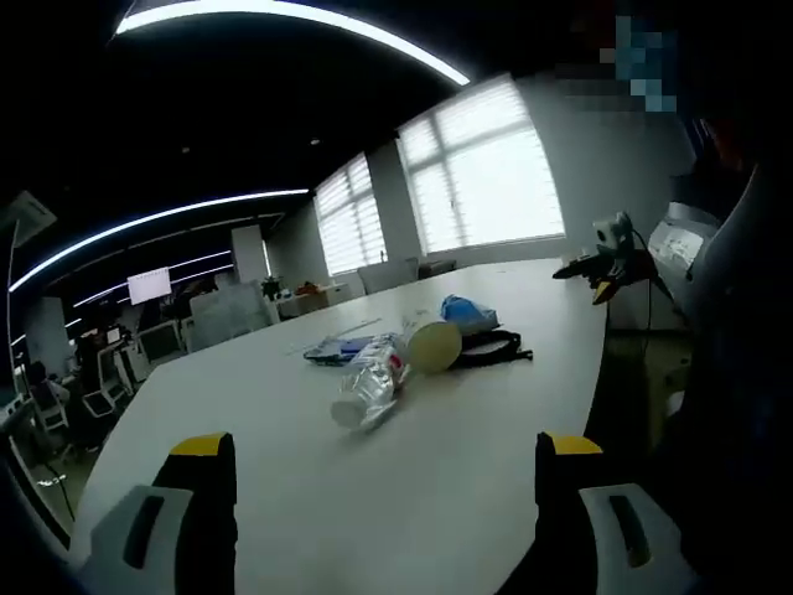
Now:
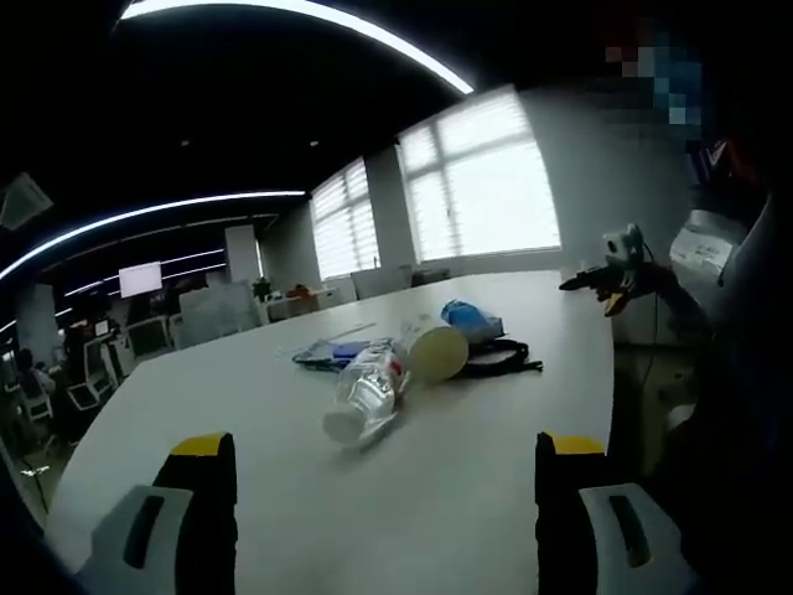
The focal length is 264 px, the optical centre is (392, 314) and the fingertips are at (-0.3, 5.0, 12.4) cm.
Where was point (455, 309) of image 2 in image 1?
[451, 303]
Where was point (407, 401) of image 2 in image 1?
[406, 390]
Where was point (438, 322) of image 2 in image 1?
[433, 318]
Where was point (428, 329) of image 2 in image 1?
[424, 324]
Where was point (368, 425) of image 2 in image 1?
[369, 412]
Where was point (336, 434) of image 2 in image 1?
[341, 420]
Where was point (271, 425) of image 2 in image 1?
[284, 418]
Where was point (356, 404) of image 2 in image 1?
[359, 394]
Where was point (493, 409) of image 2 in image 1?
[488, 397]
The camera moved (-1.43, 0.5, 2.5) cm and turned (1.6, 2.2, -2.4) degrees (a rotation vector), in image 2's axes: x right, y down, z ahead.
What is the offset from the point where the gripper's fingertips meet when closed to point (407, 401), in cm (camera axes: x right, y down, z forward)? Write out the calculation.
In image 1: (406, 390)
Lens distortion: small
Corrected for the turn = (406, 390) rotated by (-1.6, -2.2, 2.4) degrees = (393, 398)
Disparity in x = 393 - 407 = -14 px
Pixels from centre = 393 - 392 = 1 px
Depth = (focal length * move right - pixels from centre * move ahead) / disparity = (264 * (-1.43) - 1 * 2.5) / (-14) = (-377.52 - 2.5) / (-14) = -380.02 / (-14) = 27.1 cm
Right of the camera ≈ 1.6 cm
Down from the camera ≈ 9.2 cm
Offset = (right, down, depth) - fingertips = (1.6, 9.2, 27.1) - (-0.3, 5.0, 12.4) = (1.9, 4.2, 14.7) cm
Would the fingertips close on that exact spot? no
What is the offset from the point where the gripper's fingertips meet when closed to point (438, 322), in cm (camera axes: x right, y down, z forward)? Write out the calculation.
In image 1: (433, 318)
Lens distortion: small
Corrected for the turn = (433, 318) rotated by (-1.6, -2.2, 2.4) degrees = (422, 327)
Disparity in x = 422 - 438 = -16 px
Pixels from centre = 422 - 392 = 30 px
Depth = (focal length * move right - pixels from centre * move ahead) / disparity = (264 * (-1.43) - 30 * 2.5) / (-16) = (-377.52 - 75) / (-16) = -452.52 / (-16) = 28.3 cm
Right of the camera = (x - centre x) * depth / focal length = (438 - 392) * 28.3 / 264 = 4.9 cm
Down from the camera = (y - centre y) * depth / focal length = (322 - 314) * 28.3 / 264 = 0.9 cm
Offset = (right, down, depth) - fingertips = (4.9, 0.9, 28.3) - (-0.3, 5.0, 12.4) = (5.2, -4.1, 15.9) cm
Would the fingertips close on that exact spot? no
